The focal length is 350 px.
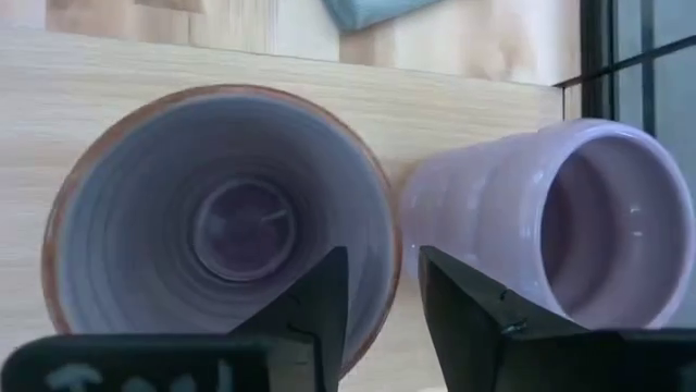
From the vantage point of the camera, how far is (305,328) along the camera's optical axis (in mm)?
60

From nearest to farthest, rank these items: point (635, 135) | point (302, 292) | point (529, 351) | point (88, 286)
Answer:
1. point (529, 351)
2. point (302, 292)
3. point (88, 286)
4. point (635, 135)

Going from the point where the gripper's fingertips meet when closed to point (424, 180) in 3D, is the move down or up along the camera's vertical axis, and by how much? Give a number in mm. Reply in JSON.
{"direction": "up", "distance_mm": 28}

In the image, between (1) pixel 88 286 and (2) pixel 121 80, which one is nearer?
(1) pixel 88 286

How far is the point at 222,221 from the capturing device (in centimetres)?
14.9

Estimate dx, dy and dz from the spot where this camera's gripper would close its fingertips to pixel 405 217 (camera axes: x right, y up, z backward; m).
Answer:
(0.021, 0.008, -0.091)

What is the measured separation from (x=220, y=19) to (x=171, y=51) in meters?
0.064

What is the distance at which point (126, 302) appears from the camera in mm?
111

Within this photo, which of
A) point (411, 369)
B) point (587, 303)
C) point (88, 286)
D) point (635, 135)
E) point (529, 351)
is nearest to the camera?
point (529, 351)

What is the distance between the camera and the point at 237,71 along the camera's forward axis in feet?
0.617

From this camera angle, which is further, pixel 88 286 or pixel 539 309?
pixel 88 286

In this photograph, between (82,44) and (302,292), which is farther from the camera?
(82,44)

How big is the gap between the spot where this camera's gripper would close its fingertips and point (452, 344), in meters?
0.036

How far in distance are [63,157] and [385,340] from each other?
19.2cm

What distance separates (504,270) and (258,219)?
0.100 m

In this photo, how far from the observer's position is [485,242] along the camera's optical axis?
12.9 cm

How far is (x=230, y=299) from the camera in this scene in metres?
0.141

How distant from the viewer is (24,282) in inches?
6.23

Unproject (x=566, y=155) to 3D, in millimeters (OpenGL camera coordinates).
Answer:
(73, 14, -118)

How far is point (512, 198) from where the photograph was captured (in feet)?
0.394

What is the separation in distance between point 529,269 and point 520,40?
0.254 meters

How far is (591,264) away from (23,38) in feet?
0.901

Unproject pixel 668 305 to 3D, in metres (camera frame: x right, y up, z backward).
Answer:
(0.115, -0.038, -0.126)

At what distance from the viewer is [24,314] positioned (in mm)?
158

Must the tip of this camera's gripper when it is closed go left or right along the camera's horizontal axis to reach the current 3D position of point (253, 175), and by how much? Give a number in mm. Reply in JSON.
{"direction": "left", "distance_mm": 49}

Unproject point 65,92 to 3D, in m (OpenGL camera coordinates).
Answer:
(-0.133, 0.050, -0.164)

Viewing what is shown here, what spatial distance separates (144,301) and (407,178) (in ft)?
0.492
